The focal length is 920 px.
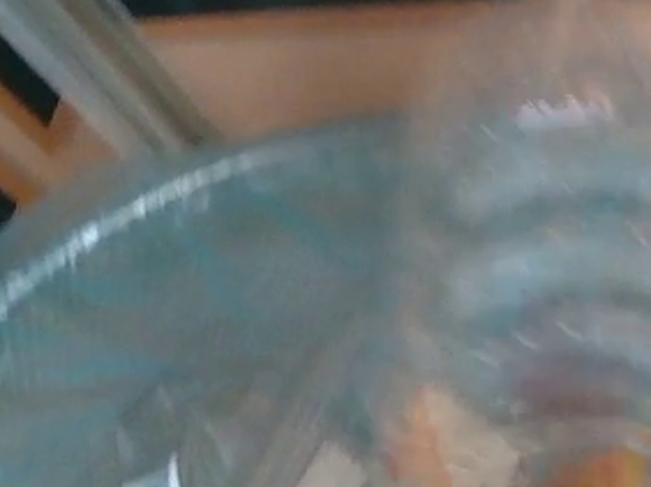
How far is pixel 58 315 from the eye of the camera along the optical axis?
8.81 inches

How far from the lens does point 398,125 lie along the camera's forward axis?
206 mm

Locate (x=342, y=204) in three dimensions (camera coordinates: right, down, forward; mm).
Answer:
(4, -9, 208)

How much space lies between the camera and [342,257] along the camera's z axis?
0.698 ft

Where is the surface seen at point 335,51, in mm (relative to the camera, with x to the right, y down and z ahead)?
(6, -104, 496)

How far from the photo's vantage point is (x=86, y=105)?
0.518 m

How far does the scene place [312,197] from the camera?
21.0cm

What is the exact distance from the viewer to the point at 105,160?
546 millimetres

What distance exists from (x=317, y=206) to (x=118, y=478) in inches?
3.44

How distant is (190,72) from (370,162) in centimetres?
35.9

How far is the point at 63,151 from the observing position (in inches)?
20.14

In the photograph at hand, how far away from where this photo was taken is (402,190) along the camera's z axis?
20.2cm

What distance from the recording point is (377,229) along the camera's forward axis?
0.680 ft

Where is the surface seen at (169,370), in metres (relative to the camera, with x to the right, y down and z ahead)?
(-0.038, 0.031, 0.229)
